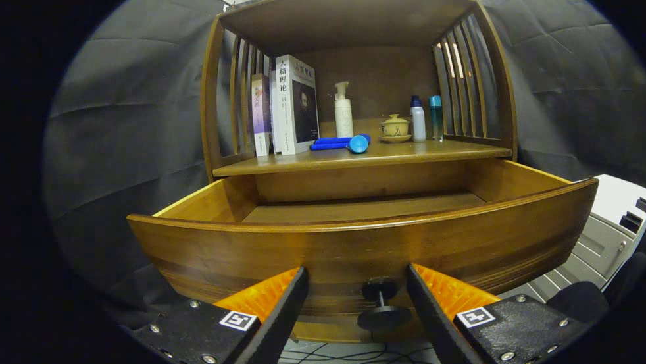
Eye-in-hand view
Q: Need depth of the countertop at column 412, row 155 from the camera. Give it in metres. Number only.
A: 0.300
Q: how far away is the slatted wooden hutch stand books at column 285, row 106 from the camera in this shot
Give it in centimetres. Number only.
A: 44.8
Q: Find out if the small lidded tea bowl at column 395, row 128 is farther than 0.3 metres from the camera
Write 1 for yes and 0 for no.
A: 1
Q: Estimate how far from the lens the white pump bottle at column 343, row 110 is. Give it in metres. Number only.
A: 0.527
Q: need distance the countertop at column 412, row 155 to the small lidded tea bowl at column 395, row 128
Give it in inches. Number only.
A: 9.2
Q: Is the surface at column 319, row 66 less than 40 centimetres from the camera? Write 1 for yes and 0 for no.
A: 0
